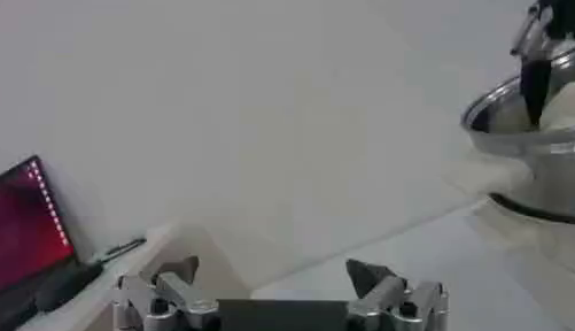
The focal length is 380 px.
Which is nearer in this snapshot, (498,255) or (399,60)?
(498,255)

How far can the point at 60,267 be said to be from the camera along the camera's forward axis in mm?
799

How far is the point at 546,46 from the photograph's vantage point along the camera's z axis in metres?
0.332

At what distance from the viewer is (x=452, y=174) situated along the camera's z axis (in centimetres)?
35.7

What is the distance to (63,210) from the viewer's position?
828mm

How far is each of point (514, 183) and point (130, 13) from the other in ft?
2.293

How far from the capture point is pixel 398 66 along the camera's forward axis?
0.670 meters

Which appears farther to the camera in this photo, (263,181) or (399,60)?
(263,181)

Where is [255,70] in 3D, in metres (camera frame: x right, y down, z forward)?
(-0.061, -0.176, 0.704)

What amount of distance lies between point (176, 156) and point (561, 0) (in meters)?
0.641

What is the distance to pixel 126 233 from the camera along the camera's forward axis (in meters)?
0.819

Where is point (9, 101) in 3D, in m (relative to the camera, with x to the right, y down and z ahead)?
(-0.618, -0.142, 0.789)

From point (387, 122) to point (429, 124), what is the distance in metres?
0.071

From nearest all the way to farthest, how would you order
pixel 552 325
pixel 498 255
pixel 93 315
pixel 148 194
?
pixel 552 325 → pixel 93 315 → pixel 498 255 → pixel 148 194

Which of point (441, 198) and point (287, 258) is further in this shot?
point (287, 258)

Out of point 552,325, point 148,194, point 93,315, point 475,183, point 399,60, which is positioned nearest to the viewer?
point 475,183

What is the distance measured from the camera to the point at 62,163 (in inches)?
31.63

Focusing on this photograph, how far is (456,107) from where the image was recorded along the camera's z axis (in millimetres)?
673

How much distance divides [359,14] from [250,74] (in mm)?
215

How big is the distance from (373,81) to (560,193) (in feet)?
1.389

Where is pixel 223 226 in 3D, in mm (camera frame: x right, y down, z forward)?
(-136, 129, 785)

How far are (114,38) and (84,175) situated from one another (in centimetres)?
30.3

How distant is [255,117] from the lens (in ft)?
2.376
